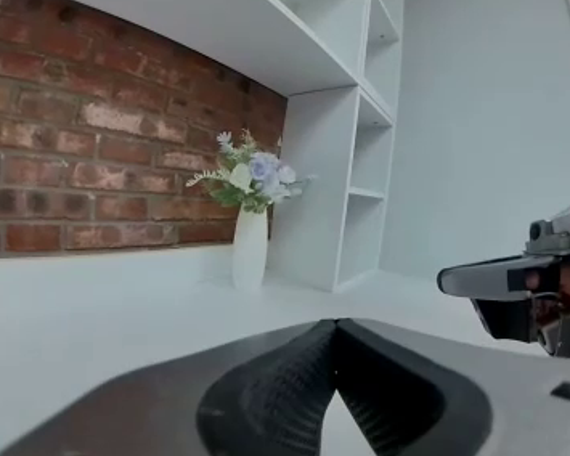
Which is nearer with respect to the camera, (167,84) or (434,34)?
(167,84)

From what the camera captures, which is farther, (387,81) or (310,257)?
(387,81)

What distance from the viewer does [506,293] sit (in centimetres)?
14.8

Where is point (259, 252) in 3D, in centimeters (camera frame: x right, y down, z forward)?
(-5.7, 5.5, 54.1)

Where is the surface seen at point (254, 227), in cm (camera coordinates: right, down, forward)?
(-6.6, -0.1, 52.4)

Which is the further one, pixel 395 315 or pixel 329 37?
pixel 329 37

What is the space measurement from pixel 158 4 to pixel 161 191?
0.376 metres

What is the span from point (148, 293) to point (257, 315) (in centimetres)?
22.9

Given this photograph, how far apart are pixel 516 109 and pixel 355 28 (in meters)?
0.578

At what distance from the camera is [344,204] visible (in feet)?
1.782

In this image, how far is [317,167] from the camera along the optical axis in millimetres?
587

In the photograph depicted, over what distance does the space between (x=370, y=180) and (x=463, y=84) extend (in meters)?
0.473

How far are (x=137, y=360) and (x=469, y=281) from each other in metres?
0.395

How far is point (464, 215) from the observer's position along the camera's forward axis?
633 mm

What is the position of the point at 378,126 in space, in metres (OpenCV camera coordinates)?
(0.307, -0.344, 0.727)

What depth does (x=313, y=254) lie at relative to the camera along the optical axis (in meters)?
0.608

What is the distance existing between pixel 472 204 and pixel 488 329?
1.995ft

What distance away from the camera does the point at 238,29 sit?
35.5 cm

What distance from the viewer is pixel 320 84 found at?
21.09 inches

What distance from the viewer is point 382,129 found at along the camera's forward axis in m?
0.720

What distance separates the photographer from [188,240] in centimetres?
61.4
